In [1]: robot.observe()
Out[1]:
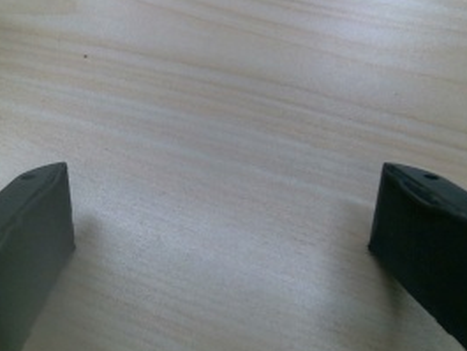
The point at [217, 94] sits 12.7 cm from the camera.
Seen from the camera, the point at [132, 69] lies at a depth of 12.8 cm.
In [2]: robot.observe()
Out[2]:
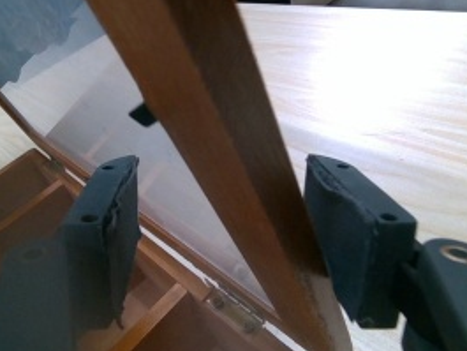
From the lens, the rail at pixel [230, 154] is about 5.8 cm away.
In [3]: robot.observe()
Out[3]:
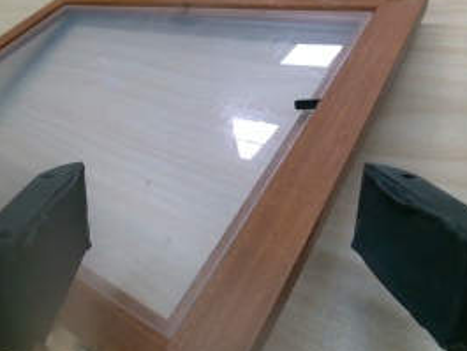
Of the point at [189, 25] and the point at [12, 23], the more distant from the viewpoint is the point at [12, 23].
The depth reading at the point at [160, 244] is 15.8 cm.
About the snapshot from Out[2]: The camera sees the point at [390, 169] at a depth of 25.6 cm.
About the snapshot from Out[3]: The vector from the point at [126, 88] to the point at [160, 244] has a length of 10.9 cm.
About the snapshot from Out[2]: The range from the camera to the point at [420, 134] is 27.4 cm.
